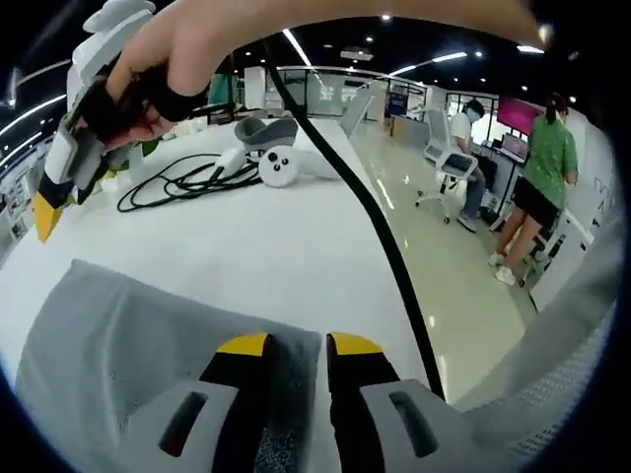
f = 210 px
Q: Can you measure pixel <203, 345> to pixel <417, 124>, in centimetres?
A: 531.0 cm
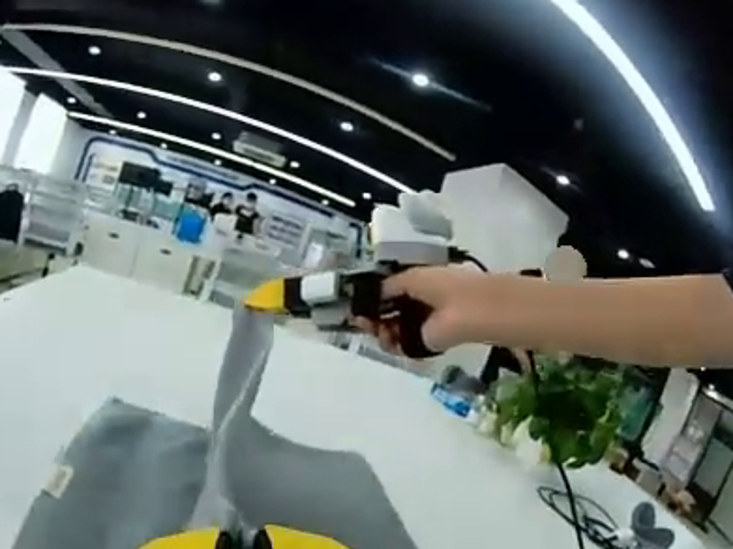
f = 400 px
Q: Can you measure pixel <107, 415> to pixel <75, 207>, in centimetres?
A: 268.2 cm
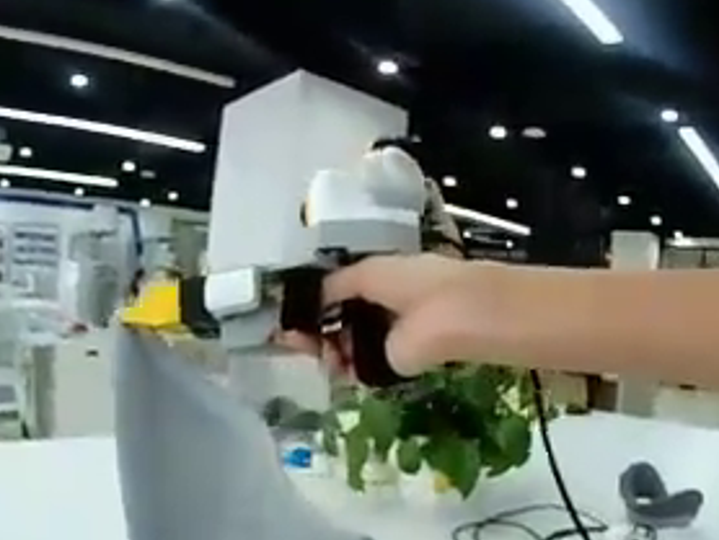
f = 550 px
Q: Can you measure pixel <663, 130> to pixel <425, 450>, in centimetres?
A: 455.0 cm
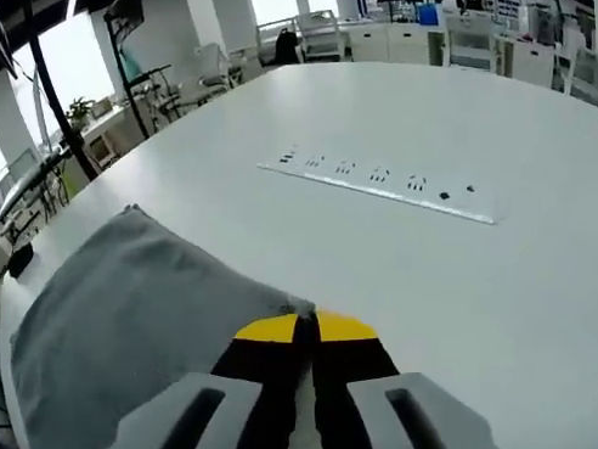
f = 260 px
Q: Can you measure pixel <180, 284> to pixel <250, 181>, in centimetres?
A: 15.6 cm
